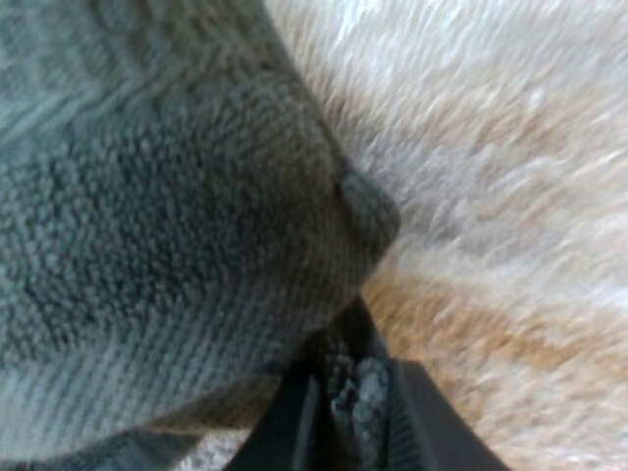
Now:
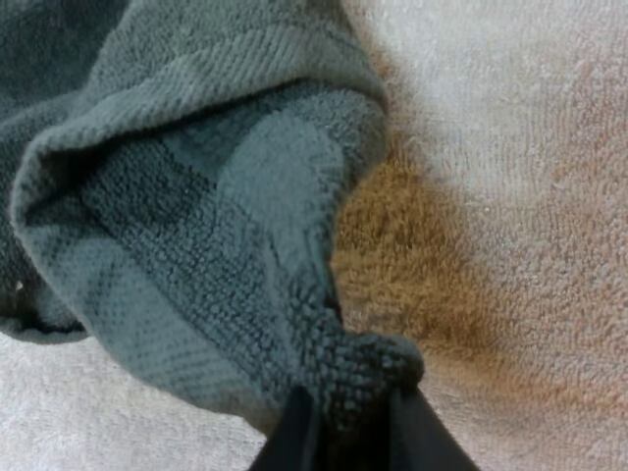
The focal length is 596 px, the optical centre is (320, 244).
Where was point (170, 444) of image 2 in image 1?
out of view
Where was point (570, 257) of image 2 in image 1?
out of view
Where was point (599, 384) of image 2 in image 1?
out of view
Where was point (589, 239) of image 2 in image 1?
out of view
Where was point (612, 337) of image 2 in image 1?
out of view
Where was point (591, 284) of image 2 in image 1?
out of view
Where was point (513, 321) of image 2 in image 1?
out of view
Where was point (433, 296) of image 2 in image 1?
out of view
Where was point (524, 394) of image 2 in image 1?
out of view
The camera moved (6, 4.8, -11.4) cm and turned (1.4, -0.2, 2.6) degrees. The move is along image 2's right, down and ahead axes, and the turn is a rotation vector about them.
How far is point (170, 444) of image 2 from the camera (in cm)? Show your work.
Match in image 1: out of view, so can't triangulate
Depth ≈ 25.8 cm
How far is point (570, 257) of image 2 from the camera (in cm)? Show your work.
Match in image 1: out of view, so can't triangulate
Depth ≈ 22.9 cm
